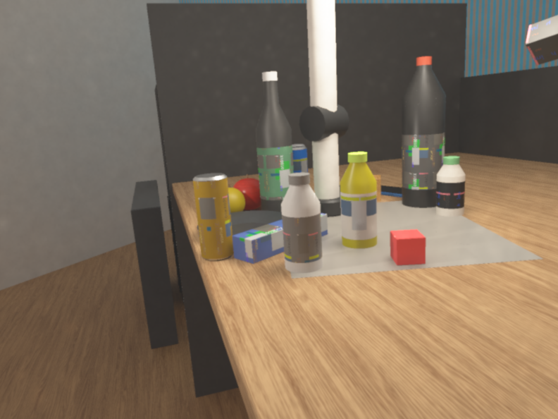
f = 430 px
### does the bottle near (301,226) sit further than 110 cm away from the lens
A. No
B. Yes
A

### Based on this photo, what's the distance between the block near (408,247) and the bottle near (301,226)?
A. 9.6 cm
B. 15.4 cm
B

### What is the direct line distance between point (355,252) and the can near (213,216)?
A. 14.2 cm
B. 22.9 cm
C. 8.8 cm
B

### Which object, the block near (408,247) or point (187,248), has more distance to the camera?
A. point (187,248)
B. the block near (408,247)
A

